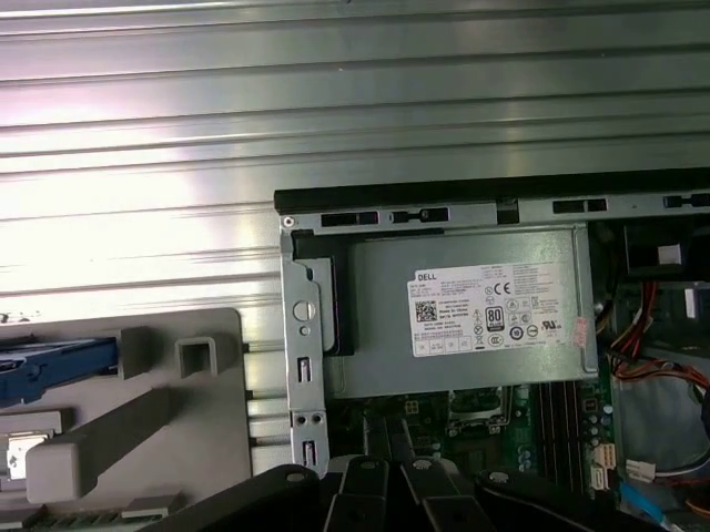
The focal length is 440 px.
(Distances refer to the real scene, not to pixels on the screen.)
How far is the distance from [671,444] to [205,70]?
0.516 meters

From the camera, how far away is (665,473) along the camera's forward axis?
0.363 meters

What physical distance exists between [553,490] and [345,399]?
0.129 metres

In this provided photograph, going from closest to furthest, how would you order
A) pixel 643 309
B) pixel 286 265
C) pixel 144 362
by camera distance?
1. pixel 286 265
2. pixel 643 309
3. pixel 144 362

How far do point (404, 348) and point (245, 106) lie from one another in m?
0.270

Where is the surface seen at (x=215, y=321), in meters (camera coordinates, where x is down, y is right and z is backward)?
(0.042, -0.116, -0.366)

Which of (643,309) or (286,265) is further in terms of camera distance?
(643,309)

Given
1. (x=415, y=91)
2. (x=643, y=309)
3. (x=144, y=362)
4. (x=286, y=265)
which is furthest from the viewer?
(x=415, y=91)

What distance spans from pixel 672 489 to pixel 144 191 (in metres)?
0.515

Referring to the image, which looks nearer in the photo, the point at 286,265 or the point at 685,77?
the point at 286,265

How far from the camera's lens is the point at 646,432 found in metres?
0.373

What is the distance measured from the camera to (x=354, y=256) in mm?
215

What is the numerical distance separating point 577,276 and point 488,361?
62 millimetres

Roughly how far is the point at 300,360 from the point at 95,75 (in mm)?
338

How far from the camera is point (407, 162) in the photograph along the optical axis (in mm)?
380

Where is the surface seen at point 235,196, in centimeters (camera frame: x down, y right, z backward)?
(-6.4, -10.2, -37.5)

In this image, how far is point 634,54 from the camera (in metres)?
0.389

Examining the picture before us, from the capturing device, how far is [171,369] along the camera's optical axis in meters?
0.362

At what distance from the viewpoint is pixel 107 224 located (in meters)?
0.371

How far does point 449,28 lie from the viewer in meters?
0.385

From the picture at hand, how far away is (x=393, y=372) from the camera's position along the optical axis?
0.215m

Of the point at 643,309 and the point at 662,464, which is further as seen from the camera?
the point at 662,464

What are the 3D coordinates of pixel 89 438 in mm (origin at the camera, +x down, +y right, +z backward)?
(91, -146, -238)
